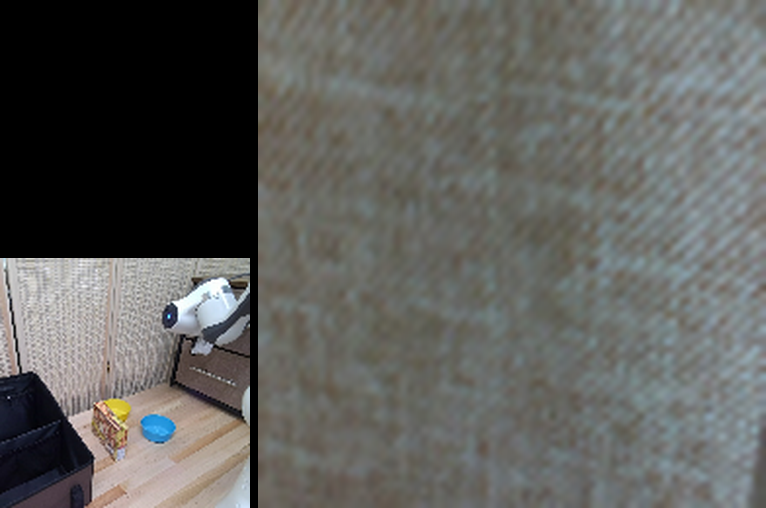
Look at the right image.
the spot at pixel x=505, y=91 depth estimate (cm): 8.9
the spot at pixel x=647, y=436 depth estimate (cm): 10.0
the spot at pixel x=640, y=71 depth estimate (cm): 8.4
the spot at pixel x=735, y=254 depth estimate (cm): 8.9
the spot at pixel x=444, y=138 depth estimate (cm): 9.2
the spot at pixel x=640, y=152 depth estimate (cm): 8.7
